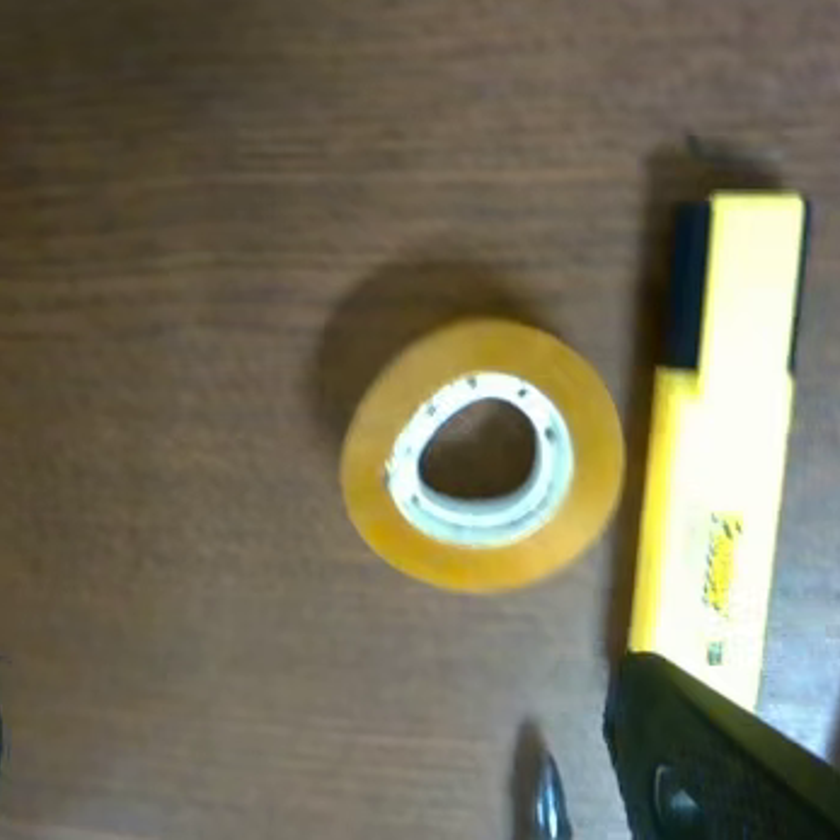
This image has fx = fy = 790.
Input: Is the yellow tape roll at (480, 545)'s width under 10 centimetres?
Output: yes
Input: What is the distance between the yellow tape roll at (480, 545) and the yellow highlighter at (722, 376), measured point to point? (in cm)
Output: approximately 6 centimetres
